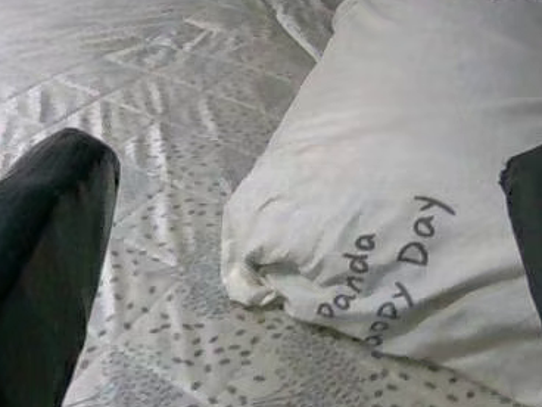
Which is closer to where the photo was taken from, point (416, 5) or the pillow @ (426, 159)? The pillow @ (426, 159)
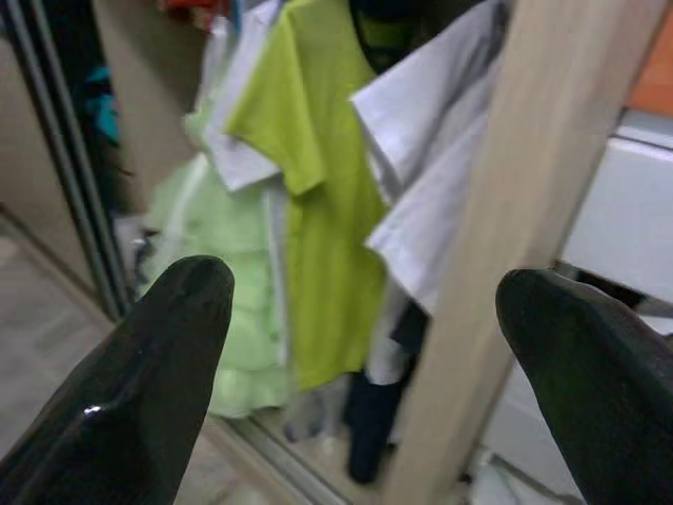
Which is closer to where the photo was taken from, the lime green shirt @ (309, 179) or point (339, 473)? The lime green shirt @ (309, 179)
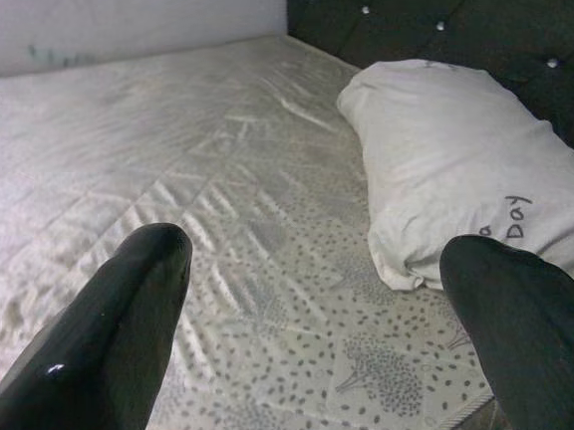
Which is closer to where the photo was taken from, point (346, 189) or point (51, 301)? Point (51, 301)
